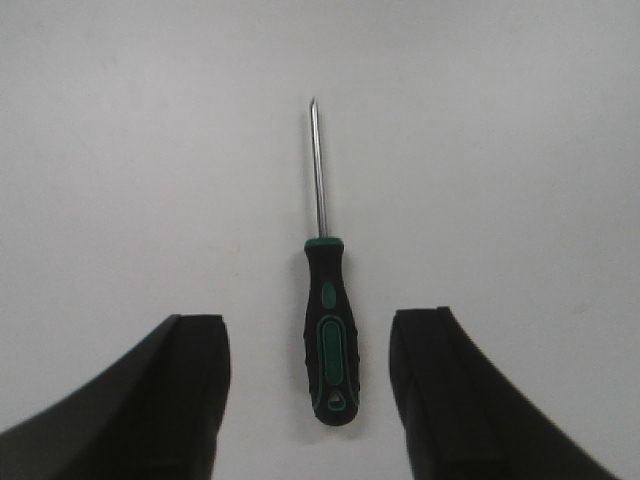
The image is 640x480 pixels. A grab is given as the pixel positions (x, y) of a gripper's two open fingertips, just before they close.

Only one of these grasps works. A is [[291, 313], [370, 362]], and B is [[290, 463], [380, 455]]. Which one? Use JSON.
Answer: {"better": "A", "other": "misses"}

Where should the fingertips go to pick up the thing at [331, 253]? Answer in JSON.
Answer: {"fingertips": [[285, 328], [370, 324]]}

